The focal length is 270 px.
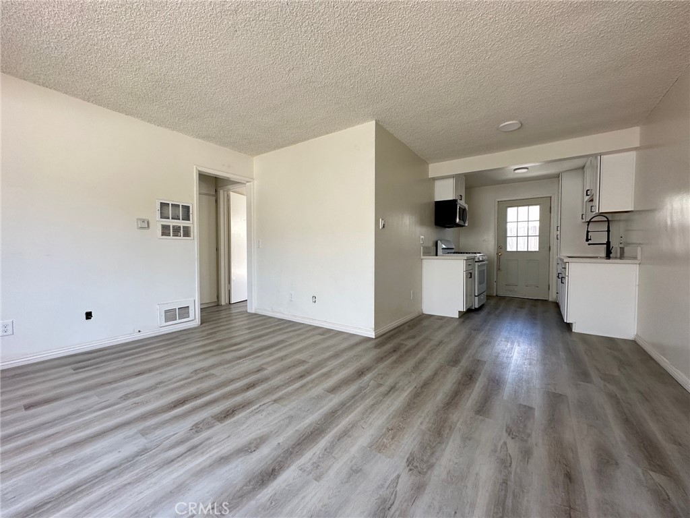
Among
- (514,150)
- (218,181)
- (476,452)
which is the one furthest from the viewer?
(218,181)

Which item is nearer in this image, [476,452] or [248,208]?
[476,452]

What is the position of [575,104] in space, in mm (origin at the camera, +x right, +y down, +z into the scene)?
(2218, -1491, 2619)

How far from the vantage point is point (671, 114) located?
235 centimetres

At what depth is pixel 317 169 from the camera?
360 cm

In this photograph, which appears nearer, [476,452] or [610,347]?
[476,452]

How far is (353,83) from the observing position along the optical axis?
7.74 ft

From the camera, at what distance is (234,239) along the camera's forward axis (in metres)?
5.27

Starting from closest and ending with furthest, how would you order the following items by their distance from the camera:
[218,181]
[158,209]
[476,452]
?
[476,452] → [158,209] → [218,181]

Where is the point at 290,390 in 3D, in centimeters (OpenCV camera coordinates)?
(-39, 95, 197)

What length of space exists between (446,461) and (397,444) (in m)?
0.24

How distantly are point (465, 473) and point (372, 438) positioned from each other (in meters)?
0.46

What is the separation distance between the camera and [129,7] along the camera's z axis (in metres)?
1.62

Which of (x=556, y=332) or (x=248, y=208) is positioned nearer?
(x=556, y=332)

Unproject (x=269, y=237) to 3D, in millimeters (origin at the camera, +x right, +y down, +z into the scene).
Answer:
(-1149, -335, 4156)

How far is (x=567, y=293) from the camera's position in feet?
11.1

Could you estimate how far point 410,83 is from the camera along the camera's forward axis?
2.36 m

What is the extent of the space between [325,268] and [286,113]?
6.03 feet

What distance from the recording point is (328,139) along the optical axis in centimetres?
347

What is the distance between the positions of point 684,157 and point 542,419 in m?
2.33

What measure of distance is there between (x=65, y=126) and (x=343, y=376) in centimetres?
347

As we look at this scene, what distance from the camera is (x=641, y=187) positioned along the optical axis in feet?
9.82

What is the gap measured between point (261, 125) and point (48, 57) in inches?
67.2
